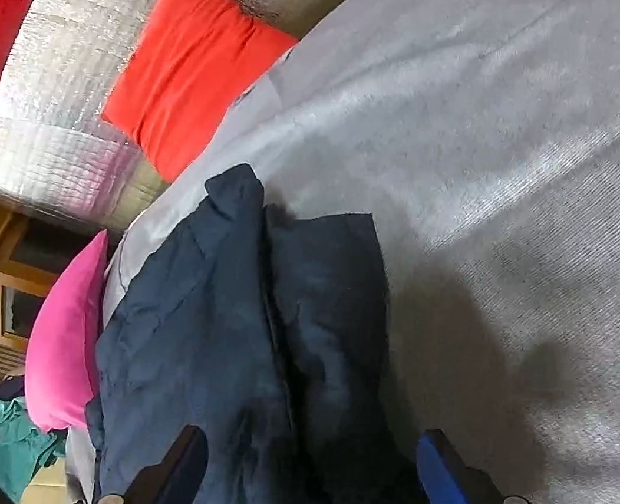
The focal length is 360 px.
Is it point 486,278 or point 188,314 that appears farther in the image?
point 188,314

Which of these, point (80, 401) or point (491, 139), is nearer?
point (491, 139)

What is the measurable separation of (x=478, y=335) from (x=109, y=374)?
13.25 inches

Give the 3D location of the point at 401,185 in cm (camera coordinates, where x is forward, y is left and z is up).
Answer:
(20.8, -5.3, 4.1)

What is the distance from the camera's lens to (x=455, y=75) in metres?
0.211

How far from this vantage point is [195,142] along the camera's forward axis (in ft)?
2.236

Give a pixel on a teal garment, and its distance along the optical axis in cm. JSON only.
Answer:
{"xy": [9, 444], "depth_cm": 68.7}

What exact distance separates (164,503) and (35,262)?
3.729ft

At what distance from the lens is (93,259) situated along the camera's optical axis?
0.649 meters

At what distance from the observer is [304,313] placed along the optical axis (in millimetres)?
176

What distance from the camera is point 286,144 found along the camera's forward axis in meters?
0.352

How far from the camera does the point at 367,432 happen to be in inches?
5.15

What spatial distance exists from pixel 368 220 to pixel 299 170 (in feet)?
0.400

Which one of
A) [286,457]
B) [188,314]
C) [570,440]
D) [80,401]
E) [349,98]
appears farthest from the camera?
[80,401]

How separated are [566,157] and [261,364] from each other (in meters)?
0.179

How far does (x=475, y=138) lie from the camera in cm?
18.0

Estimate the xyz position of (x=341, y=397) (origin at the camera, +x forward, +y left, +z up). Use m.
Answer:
(0.143, -0.014, -0.061)

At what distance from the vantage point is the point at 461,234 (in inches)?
6.51
